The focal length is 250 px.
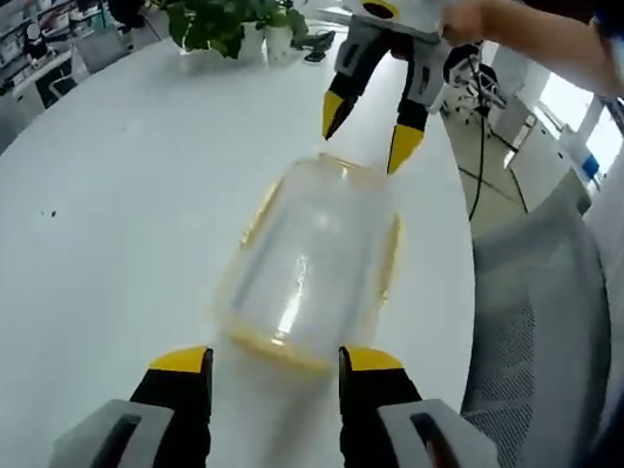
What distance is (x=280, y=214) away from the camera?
280 mm

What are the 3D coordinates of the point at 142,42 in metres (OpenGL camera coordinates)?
(-0.846, 1.007, -0.767)

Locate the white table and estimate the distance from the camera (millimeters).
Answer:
(95,207), 242 millimeters

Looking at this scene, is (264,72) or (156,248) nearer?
(156,248)

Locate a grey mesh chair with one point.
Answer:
(533, 323)

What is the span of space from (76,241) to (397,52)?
426 mm

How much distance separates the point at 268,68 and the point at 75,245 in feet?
1.897

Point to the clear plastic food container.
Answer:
(312, 265)

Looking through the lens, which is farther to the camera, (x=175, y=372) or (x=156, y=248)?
(x=156, y=248)

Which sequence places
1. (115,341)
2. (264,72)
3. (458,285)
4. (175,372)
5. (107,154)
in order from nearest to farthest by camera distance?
(175,372) → (115,341) → (458,285) → (107,154) → (264,72)

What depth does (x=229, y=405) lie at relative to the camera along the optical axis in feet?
0.538

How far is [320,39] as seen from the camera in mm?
639

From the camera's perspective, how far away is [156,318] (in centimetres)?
19.1

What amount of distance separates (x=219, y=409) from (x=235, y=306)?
0.098 metres

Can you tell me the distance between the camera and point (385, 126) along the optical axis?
0.435 metres

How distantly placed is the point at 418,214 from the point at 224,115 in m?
0.350

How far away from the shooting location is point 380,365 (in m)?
0.089

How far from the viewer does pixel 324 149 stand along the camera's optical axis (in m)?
0.359

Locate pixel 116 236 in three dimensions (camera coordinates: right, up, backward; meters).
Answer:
(-0.228, -0.003, -0.227)

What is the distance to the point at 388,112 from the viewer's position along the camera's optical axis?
1.557ft
